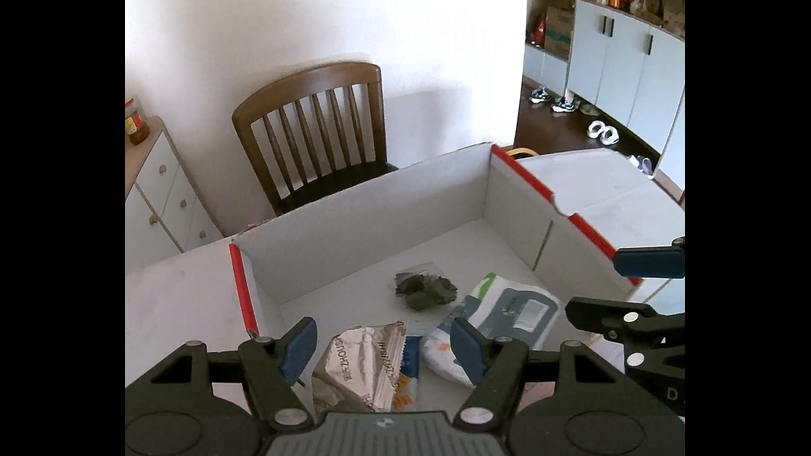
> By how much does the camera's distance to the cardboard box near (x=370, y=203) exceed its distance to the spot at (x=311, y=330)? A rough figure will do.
0.18 m
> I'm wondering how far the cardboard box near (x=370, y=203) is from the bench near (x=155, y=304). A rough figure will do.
0.33 m
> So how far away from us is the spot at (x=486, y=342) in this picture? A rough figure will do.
0.10 m
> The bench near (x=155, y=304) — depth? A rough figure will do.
0.32 m
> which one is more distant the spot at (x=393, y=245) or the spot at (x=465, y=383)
The spot at (x=393, y=245)
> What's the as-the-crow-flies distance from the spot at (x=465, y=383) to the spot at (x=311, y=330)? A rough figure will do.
0.17 m
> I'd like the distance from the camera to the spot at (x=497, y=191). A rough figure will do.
0.35 m
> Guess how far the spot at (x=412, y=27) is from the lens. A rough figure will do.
0.86 m
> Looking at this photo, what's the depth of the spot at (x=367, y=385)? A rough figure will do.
0.21 m
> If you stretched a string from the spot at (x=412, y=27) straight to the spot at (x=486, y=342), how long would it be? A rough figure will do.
1.02 m
